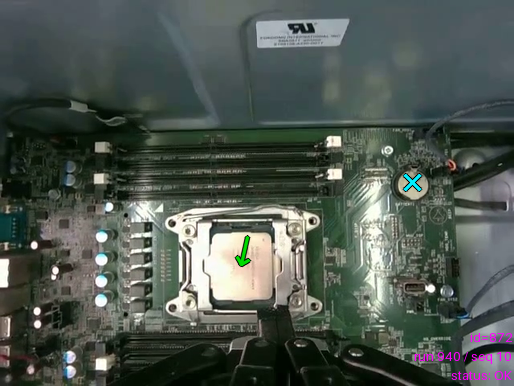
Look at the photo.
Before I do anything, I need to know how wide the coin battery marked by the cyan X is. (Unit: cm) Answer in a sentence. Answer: The coin battery marked by the cyan X has a width of 2.3 cm.
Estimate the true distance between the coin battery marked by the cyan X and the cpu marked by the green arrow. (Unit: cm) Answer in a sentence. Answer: Taking depth into account, the coin battery marked by the cyan X and the cpu marked by the green arrow are 12.4 cm apart.
